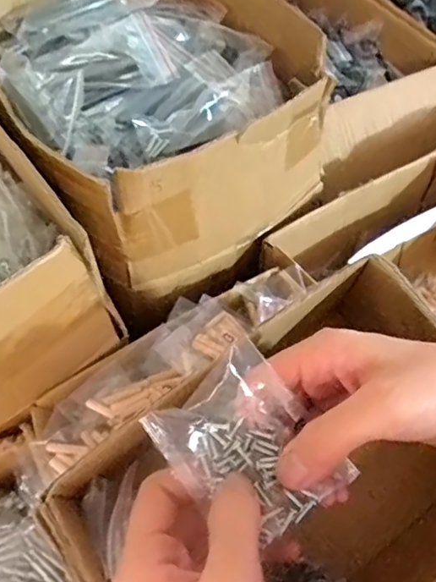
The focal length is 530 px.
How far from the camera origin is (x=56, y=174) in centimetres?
40.9

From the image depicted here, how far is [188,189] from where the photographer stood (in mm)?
411

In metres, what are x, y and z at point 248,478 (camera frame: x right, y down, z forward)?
(0.016, 0.094, 0.261)

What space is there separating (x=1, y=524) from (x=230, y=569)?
0.838 feet

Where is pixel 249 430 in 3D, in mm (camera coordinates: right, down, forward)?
(16, 72, 271)

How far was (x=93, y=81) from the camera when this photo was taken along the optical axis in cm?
49.8

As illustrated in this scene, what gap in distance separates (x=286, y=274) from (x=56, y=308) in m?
0.21

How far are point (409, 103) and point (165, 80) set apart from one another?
1.058 ft

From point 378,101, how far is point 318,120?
191 mm

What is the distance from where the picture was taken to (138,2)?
0.59m

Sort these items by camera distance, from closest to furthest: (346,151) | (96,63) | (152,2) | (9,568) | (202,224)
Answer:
(9,568)
(202,224)
(96,63)
(152,2)
(346,151)

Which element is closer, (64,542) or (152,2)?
(64,542)

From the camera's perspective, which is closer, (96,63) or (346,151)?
(96,63)

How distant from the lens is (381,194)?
56.8 cm

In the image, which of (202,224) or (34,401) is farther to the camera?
(202,224)

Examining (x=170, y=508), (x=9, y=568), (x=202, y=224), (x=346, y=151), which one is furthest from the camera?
(x=346, y=151)

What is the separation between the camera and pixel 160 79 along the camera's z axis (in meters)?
0.50

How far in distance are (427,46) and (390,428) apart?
2.061 ft

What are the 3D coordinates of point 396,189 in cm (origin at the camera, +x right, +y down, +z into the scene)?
(18.9, -10.6, 56.9)

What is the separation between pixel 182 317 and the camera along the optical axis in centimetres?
44.4

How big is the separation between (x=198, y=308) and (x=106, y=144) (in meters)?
0.16

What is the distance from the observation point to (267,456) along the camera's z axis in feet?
0.88

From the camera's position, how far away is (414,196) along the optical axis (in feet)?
1.88
